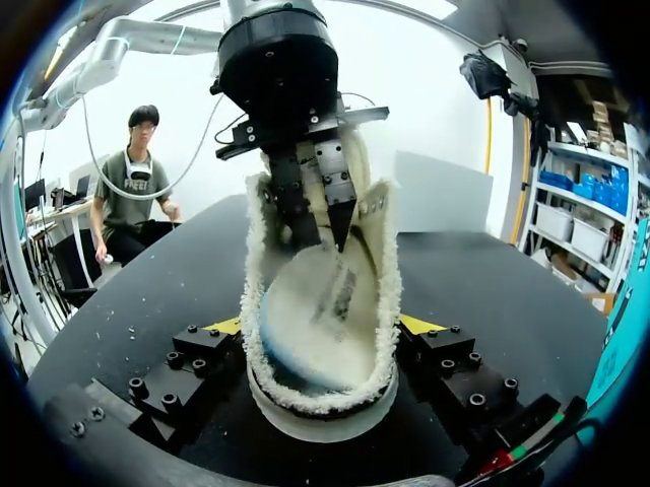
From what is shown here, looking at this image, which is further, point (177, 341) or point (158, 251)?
point (158, 251)

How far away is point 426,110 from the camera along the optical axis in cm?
100.9

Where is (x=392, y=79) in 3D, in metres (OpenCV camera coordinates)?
(0.379, -0.932, 0.935)

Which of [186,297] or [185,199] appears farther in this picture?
[185,199]

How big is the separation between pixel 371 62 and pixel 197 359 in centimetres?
138.2

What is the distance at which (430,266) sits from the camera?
247 millimetres

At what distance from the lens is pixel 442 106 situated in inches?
38.71

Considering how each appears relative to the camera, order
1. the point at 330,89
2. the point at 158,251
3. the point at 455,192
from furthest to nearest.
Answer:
the point at 455,192 → the point at 158,251 → the point at 330,89

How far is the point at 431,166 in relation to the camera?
33.3 centimetres

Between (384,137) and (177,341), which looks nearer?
(177,341)

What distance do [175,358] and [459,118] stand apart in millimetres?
1545

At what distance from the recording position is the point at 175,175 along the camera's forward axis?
1181mm

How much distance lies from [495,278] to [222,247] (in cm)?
36.6

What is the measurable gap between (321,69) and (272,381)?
0.504 ft

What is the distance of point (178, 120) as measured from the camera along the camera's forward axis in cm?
102.3

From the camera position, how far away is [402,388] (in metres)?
0.097

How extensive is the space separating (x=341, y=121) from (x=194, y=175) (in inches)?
56.18

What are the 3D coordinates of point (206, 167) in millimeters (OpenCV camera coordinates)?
(-778, -477, 1182)

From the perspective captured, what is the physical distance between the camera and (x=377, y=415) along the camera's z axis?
6.2 cm

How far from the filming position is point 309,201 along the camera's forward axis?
0.505 feet

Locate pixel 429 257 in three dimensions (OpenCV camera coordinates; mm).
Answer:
(142, 22, 274)

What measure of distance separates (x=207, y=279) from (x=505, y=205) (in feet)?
7.463

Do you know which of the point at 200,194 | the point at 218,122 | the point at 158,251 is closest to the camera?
the point at 158,251
